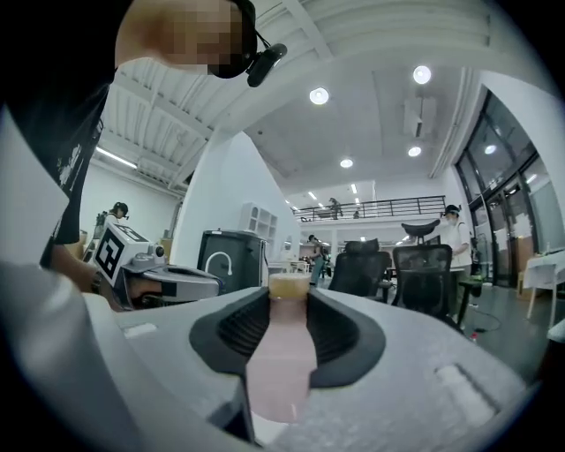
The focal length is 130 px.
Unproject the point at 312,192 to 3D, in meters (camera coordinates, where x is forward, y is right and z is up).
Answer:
(7.819, 1.605, 1.896)

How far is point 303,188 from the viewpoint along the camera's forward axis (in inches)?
283.01

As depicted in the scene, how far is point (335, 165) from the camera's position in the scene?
6151mm

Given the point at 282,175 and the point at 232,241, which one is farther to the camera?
the point at 282,175

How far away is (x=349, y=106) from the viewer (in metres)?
3.259

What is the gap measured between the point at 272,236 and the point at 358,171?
215.51 inches

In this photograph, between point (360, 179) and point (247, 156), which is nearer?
point (247, 156)

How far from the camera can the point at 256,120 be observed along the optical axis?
4.375 feet

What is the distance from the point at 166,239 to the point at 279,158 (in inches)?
231.25

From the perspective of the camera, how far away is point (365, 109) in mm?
3178

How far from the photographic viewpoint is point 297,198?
8.458 metres

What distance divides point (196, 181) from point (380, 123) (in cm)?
579.1

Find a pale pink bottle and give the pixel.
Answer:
(282, 352)

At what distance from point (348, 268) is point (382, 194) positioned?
5.944 m

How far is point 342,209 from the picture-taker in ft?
20.227

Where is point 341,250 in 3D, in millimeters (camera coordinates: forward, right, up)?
(6219, 2743, -1314)

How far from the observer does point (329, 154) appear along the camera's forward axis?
5515 millimetres

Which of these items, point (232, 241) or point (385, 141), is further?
point (385, 141)
